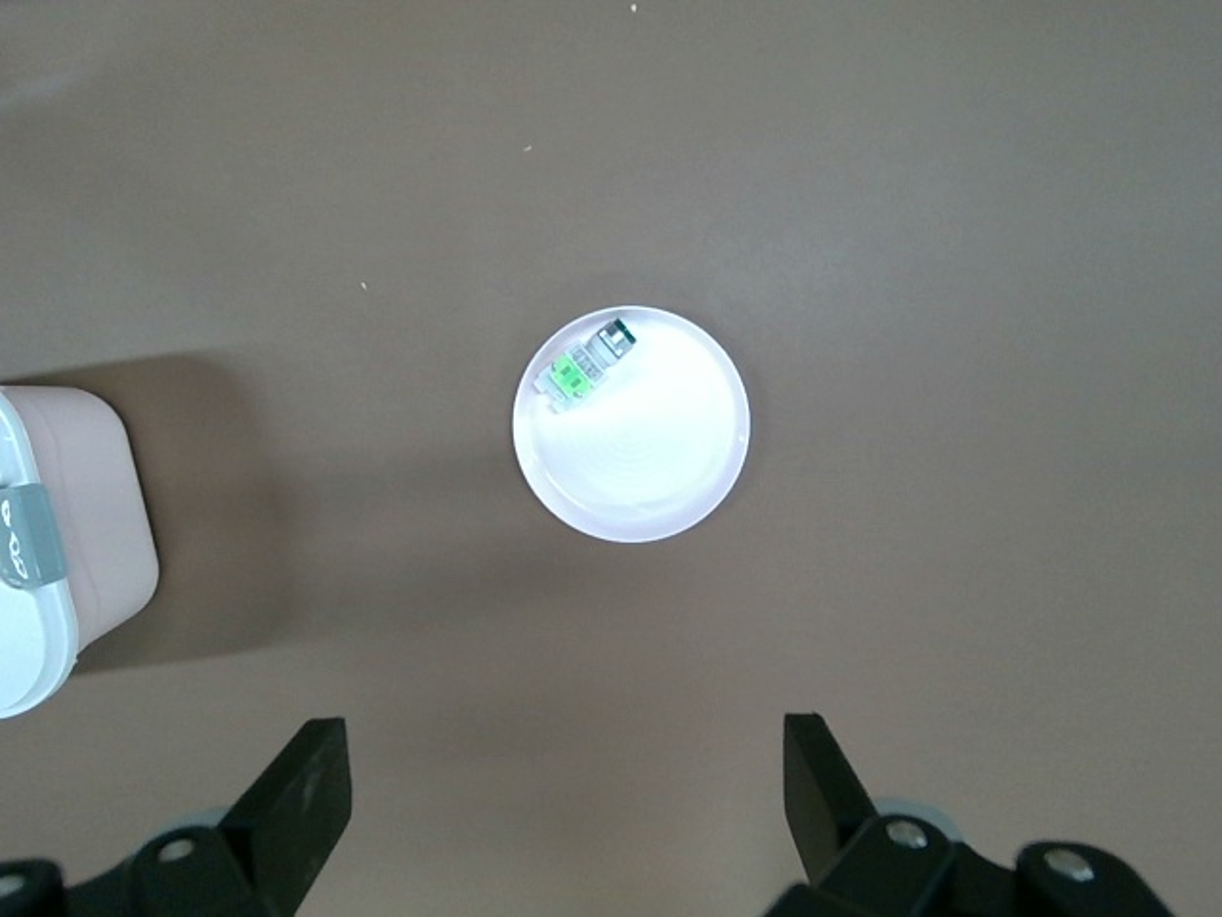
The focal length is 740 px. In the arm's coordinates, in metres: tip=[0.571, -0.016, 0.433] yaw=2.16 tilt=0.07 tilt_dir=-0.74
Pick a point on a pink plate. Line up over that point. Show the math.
Pink plate: pixel (652, 469)
Going straight down, the gripper lands at: (631, 464)
Offset right in the image ≈ 0.017 m
Offset up in the image ≈ -0.004 m
Image right, in the arm's axes = (cos(yaw), sin(yaw)) = (cos(2.16), sin(2.16)) = (-0.556, 0.831)
Image up, in the arm's axes = (-sin(yaw), cos(yaw)) = (-0.831, -0.556)
Move = offset right * image right + offset up * image up = 0.017 * (-0.556, 0.831) + (-0.004) * (-0.831, -0.556) = (-0.006, 0.016) m
Target = tip + move = (0.571, -0.016) + (-0.006, 0.016) = (0.565, 0.000) m
Distance to move = sqrt((-0.006)^2 + 0.016^2) = 0.017 m
Lined up before the move (within 0.02 m)? 0.017 < 0.02, so yes
